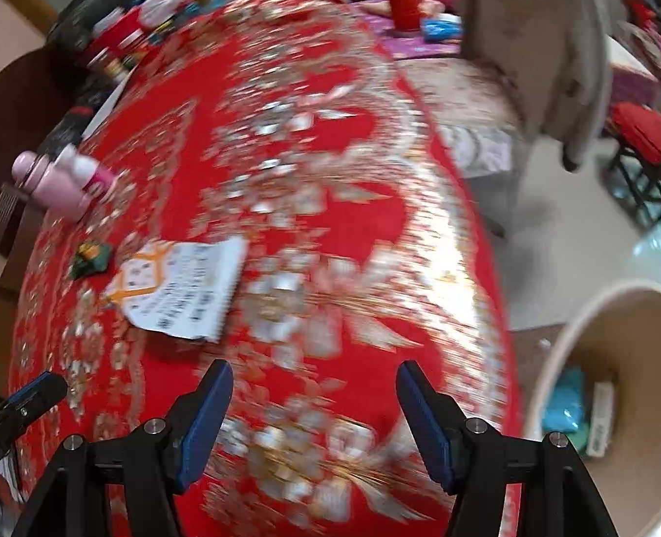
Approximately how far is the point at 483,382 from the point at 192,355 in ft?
0.65

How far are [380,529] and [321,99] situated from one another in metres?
0.36

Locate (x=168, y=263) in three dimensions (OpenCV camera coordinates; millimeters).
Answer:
(-133, -6, 224)

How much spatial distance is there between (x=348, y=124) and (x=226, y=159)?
129mm

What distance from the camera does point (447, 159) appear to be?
0.22 metres

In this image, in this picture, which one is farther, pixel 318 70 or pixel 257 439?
pixel 318 70

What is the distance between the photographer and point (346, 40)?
337 millimetres

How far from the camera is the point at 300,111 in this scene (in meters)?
0.28

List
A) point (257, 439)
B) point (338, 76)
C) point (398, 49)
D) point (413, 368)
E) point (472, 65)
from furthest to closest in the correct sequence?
point (398, 49) > point (472, 65) > point (338, 76) > point (257, 439) > point (413, 368)

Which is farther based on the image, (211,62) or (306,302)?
(211,62)

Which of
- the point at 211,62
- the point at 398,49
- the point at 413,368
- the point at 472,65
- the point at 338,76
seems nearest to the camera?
the point at 413,368

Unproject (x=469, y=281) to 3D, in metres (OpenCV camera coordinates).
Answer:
(0.084, 0.007, 0.169)

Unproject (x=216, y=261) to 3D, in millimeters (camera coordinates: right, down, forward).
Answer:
(-80, -5, 202)

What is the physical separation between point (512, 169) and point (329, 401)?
70.6 cm

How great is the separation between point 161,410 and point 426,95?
0.79m

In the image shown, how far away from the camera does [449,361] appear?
15.2cm

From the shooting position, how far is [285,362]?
17.9 centimetres

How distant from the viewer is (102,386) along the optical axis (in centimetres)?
22.0

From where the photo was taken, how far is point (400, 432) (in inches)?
5.65

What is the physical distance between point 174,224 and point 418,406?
273 mm

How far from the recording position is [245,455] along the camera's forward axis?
160 mm

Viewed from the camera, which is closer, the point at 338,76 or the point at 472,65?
the point at 338,76

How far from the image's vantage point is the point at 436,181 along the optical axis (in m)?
0.20
